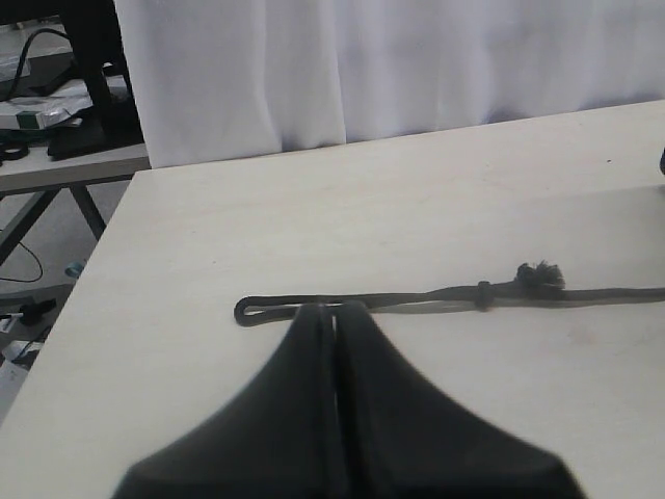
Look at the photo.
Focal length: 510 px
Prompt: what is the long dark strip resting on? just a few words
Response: on the pale tabletop

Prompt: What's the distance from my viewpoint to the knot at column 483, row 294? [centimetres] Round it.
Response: 40 cm.

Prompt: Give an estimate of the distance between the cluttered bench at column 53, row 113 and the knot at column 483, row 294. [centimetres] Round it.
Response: 70 cm.

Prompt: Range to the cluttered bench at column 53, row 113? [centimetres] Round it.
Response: 79 cm.

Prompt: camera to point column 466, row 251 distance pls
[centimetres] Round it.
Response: 45 cm.

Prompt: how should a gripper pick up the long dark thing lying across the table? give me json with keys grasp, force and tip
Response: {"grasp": "pinch across its narrow width", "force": "gentle", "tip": "lift slowly since it looks floppy and may drag"}

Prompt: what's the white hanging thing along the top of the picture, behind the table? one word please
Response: curtain

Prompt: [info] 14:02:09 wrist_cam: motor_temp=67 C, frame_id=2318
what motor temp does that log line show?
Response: the motor temp is 67 C.

